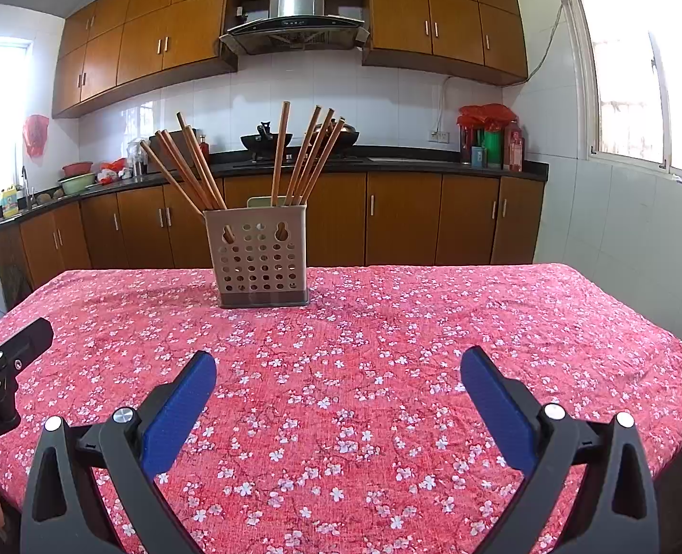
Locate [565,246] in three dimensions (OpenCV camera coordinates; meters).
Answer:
(1.314, -0.164, 1.359)

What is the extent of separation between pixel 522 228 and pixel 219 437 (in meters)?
1.908

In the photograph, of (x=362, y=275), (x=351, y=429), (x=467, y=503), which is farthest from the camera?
(x=362, y=275)

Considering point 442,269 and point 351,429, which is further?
point 442,269

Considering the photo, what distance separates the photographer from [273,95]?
5.600 feet

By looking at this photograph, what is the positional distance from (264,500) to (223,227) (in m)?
0.302

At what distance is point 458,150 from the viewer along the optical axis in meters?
1.914

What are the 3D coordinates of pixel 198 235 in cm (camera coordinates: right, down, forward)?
(-79.7, -22.8, 150.1)

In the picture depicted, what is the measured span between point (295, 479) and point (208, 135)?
7.140 ft

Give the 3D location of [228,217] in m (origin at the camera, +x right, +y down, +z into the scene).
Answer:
(-0.138, -0.072, 0.340)

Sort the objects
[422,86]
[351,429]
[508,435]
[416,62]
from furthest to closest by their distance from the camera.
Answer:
[422,86] > [416,62] > [351,429] > [508,435]

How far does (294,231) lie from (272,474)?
10.77 inches

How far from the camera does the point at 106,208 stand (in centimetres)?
138.1

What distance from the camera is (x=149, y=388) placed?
238 millimetres

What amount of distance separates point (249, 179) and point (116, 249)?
1033mm

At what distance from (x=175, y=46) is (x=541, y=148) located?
2.422 metres

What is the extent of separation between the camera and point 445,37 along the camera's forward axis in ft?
4.186

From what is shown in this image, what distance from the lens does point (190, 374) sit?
3.51 inches

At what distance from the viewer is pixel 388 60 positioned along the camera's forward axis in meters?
1.515

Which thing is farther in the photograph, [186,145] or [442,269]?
[186,145]

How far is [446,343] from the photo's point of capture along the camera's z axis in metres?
0.319

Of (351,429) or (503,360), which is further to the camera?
(503,360)

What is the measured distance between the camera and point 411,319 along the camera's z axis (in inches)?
14.81
